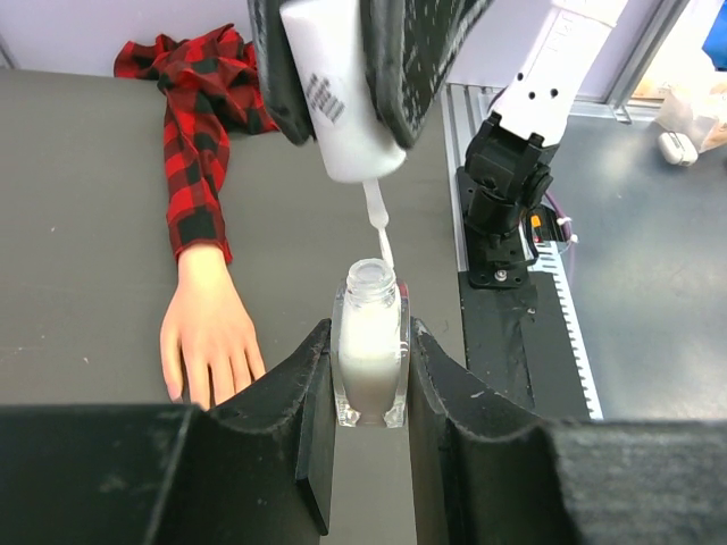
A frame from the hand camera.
Question: What's the depth to the point at <127, 341>? Answer in a sentence.
Answer: I'd say 17.3 inches.

Question: how far the point at <13, 286> from the point at <581, 47>
Tell me briefly.
Answer: About 23.8 inches apart.

Question: Is the point at <126, 376> at a shallower depth than the point at <588, 204>?
Answer: yes

Question: is the point at <581, 47> nearer to camera compared to the point at <352, 363>
Answer: no

Question: Depth-wise, the point at <394, 509> or the point at <13, 286>: which comes first? Tell me briefly.
Answer: The point at <394, 509>, I think.

